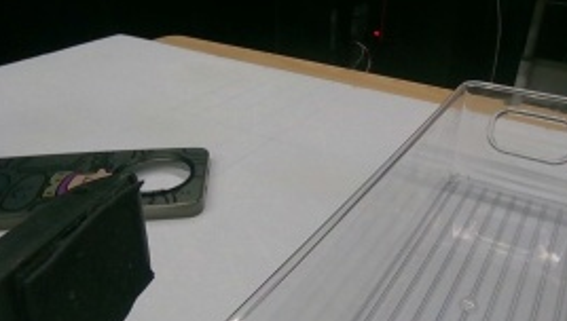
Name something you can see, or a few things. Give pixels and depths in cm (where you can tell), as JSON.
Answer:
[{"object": "tray", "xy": [458, 271], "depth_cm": 24.6}, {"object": "case", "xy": [45, 193]}]

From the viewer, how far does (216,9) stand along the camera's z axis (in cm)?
165.8

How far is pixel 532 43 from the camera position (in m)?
1.534

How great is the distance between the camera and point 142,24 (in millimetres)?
1580

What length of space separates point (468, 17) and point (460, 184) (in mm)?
1547

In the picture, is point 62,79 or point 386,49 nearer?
point 62,79

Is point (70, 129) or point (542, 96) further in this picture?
point (70, 129)

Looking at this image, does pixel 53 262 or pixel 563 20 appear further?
pixel 563 20

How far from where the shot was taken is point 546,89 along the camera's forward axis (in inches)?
62.36

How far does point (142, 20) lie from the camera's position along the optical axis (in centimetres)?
157.8

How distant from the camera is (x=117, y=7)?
149.8 centimetres

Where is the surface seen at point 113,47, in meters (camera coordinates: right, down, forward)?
(-0.227, -0.152, 0.653)

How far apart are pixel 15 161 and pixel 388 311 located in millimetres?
290

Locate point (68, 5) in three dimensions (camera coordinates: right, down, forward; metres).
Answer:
(-0.597, -0.436, 1.374)

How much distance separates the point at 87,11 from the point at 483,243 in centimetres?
143.2

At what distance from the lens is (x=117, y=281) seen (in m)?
0.078

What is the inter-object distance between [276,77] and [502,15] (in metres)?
1.379

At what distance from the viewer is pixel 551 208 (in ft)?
0.957
